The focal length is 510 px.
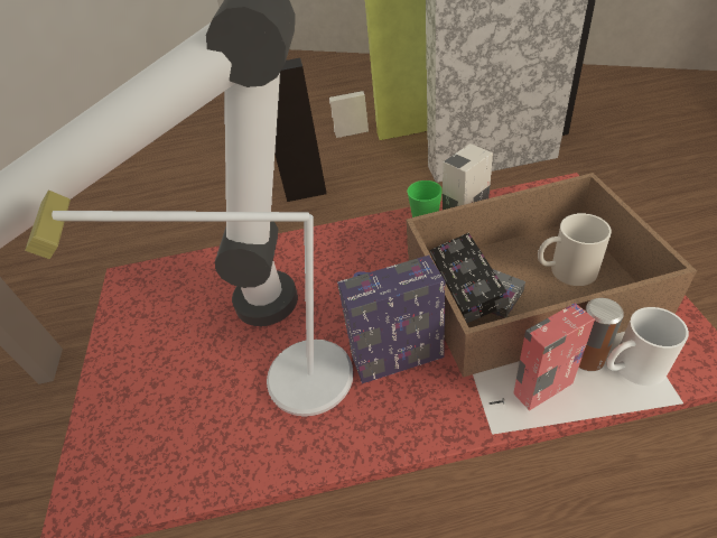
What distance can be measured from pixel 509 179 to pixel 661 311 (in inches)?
82.25

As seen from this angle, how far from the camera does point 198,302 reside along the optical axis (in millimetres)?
1076

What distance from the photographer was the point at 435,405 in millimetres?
848

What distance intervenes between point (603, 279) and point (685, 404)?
26.9 centimetres

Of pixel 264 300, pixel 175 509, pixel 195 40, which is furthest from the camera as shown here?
pixel 264 300

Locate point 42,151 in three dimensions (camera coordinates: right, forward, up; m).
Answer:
(-0.398, 0.640, 0.147)

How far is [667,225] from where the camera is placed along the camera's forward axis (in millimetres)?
2412

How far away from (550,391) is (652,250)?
33.0 cm

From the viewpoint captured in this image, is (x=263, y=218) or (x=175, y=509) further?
(x=175, y=509)

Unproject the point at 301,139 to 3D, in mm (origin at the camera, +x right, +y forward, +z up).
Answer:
(-291, 2620, 664)

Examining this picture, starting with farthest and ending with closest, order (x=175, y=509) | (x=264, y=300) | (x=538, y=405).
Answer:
(x=264, y=300), (x=538, y=405), (x=175, y=509)

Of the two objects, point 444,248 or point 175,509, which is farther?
point 444,248

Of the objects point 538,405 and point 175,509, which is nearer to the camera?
point 175,509

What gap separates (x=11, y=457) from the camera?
1.924m

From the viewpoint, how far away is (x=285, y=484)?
2.562 feet

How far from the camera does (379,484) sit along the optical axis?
1703mm

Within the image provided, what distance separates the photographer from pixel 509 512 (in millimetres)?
1598

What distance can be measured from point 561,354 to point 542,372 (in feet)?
0.125

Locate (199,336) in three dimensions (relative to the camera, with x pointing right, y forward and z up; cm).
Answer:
(-31.3, 100.8, -13.4)

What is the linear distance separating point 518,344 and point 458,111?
195.7 centimetres

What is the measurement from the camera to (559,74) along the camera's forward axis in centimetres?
252.7

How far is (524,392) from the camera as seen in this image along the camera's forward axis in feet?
2.653

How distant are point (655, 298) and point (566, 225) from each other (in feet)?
0.680
